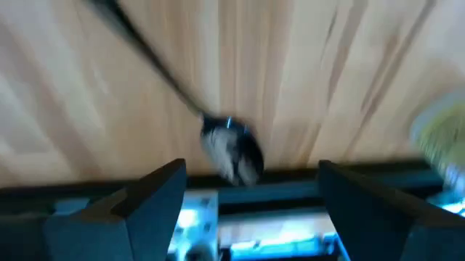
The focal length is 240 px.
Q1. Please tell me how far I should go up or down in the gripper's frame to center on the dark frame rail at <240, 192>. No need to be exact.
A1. 0.08 m down

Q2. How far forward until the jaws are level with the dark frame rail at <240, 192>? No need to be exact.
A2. roughly 0.09 m

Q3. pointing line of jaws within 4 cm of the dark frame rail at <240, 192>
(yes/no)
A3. no

